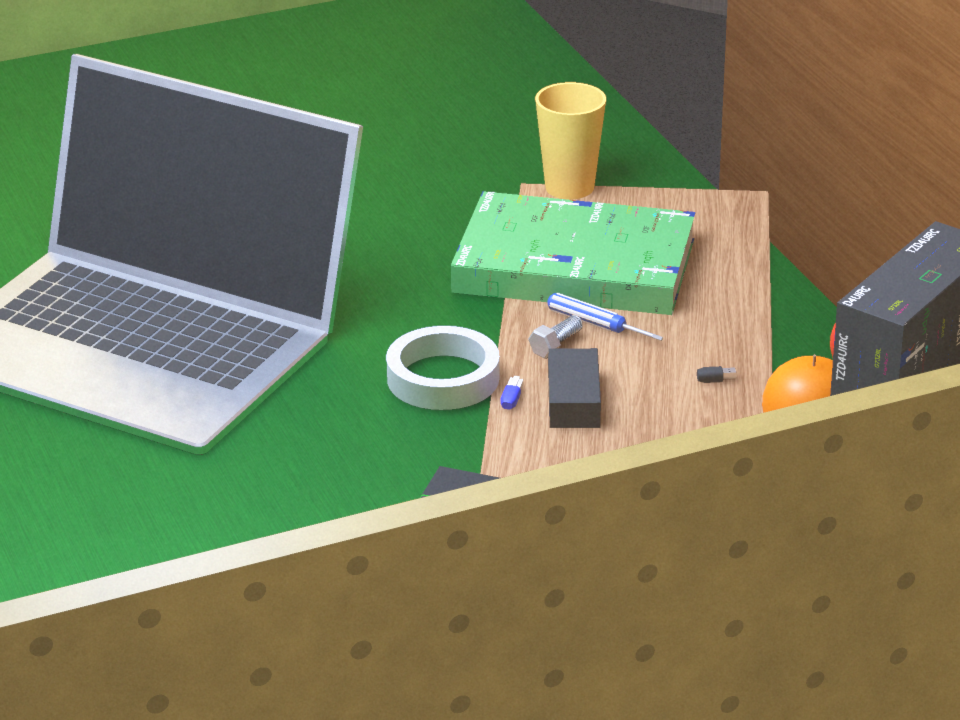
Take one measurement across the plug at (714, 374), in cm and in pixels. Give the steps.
Real size ≈ 3.4 cm
Endpoints: (697, 374), (735, 374)
Size in pixels = 735 - 697 = 38 px
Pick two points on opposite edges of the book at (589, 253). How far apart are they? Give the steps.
Real size ≈ 21.4 cm
Endpoints: (461, 241), (686, 263)
Size in pixels = sqrt((686 - 461)^2 + (263 - 241)^2) = 226 px
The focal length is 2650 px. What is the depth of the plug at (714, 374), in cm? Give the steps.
Depth = focal length * real size / size in pixels = 2650 * 3.4 / 38 = 237.1 cm
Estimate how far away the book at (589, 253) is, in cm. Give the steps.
Depth = focal length * real size / size in pixels = 2650 * 21.4 / 226 = 250.9 cm
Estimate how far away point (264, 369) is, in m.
2.356
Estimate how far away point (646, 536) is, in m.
1.503
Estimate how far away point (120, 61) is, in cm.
290.3
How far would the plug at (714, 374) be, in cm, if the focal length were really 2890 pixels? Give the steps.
Depth = focal length * real size / size in pixels = 2890 * 3.4 / 38 = 258.6 cm
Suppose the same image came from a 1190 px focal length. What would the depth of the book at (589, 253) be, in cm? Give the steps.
Depth = focal length * real size / size in pixels = 1190 * 21.4 / 226 = 112.7 cm
